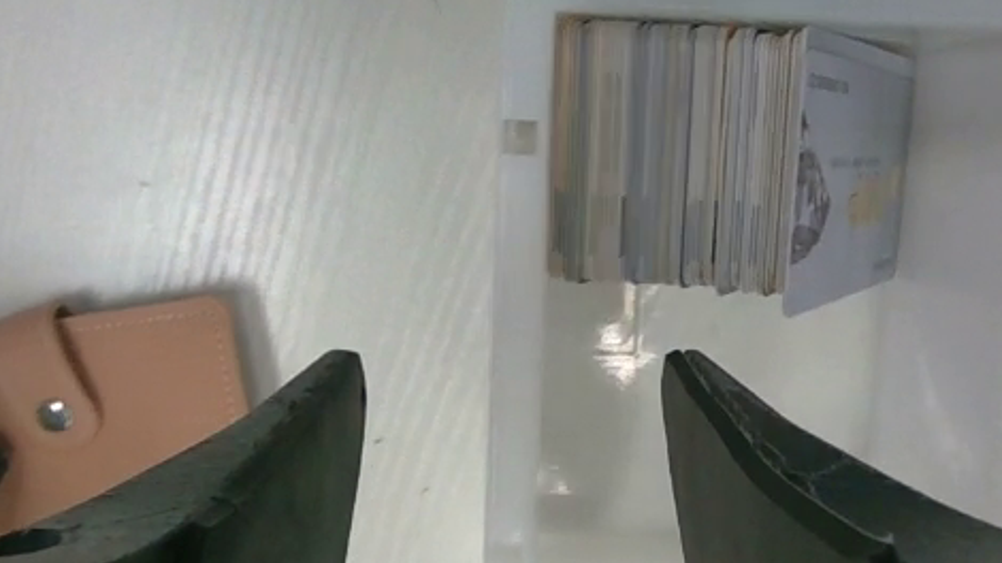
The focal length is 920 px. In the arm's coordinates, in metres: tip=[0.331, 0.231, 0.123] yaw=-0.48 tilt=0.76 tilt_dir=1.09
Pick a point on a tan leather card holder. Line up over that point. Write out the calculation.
Tan leather card holder: at (94, 393)
Spot straight below the gripper: (516, 269)
Gap right in the image ≈ -0.118 m
Gap up in the image ≈ -0.033 m
Image right, in the arm's axes = (cos(yaw), sin(yaw)) = (cos(-0.48), sin(-0.48)) = (0.887, -0.462)
Image up, in the arm's axes = (-sin(yaw), cos(yaw)) = (0.462, 0.887)
Move = gap right · image right + gap up · image up = -0.118 · (0.887, -0.462) + (-0.033) · (0.462, 0.887) = (-0.120, 0.025) m
Goal = tip + move = (0.331, 0.231) + (-0.120, 0.025) = (0.211, 0.256) m
Length of the move = √((-0.120)² + 0.025²) = 0.123 m
Lined up already (within 0.02 m)? 0.123 ≥ 0.02, so no
